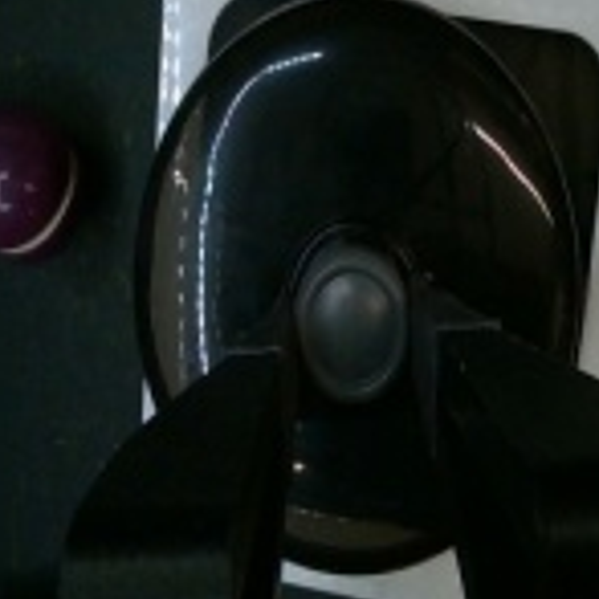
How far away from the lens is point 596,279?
177 mm

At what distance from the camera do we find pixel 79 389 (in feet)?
0.783

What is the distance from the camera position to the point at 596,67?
16.8 centimetres

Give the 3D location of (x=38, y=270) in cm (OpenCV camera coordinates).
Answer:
(-9.3, -0.8, 23.4)

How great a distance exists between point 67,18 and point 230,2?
73mm

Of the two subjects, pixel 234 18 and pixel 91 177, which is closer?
pixel 234 18

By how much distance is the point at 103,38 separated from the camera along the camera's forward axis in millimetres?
216

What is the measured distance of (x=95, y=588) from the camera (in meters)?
0.074

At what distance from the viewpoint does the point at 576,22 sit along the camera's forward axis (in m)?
0.165

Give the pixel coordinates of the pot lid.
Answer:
[368, 246]

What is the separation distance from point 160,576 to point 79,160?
17.4 centimetres

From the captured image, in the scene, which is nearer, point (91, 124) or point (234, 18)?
point (234, 18)

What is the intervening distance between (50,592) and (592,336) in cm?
20.6

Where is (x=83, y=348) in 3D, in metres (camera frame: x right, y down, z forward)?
(-0.077, 0.013, 0.236)

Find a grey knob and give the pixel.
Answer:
[352,311]

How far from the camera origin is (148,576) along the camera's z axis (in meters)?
0.073

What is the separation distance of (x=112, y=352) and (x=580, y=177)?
0.162 meters

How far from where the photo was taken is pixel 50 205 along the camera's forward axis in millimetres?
197
